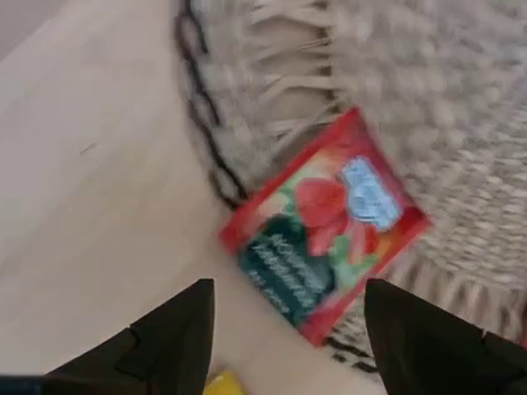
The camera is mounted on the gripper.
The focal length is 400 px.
Going 8.7 cm along the direction the fingers point: short of the red tea sachet at 325,236 still?
No.
In the left-right direction, how far is the red tea sachet at 325,236 from the fingers?
2.2 cm right.
